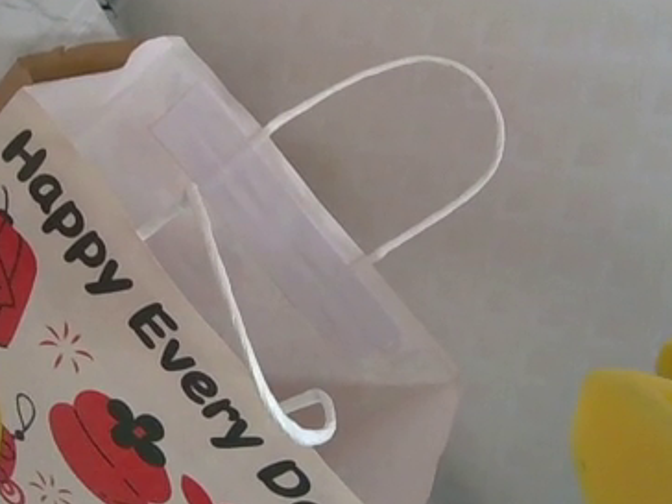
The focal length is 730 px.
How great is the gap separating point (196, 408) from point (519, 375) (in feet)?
1.64

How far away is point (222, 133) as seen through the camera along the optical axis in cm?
34.0

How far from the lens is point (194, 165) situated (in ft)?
1.15

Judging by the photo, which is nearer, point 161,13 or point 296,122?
point 296,122

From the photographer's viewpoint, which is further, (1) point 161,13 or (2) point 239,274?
(1) point 161,13

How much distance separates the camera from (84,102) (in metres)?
0.28

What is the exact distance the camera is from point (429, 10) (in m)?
0.66

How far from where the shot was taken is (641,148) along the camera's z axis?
60.8 centimetres

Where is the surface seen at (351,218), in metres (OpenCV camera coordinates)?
(0.015, -0.035, 0.747)

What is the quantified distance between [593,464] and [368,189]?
641mm

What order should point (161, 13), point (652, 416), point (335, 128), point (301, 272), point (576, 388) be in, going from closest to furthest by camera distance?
point (652, 416), point (301, 272), point (576, 388), point (335, 128), point (161, 13)

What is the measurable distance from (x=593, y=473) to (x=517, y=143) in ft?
1.92

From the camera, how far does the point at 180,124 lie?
343 mm

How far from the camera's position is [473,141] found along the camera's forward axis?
67.1 centimetres

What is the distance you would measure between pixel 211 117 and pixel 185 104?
0.047 feet

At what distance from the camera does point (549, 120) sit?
63.6 centimetres

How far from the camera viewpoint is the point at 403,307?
0.35m

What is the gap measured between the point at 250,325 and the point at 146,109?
123 millimetres

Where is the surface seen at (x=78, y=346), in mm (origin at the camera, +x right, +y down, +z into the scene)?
(-95, 35, 264)

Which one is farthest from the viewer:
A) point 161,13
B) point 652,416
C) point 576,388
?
point 161,13

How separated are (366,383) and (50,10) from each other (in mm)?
531

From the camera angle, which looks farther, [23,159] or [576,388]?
[576,388]

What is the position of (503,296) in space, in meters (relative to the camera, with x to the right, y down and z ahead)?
(0.154, 0.040, 0.693)
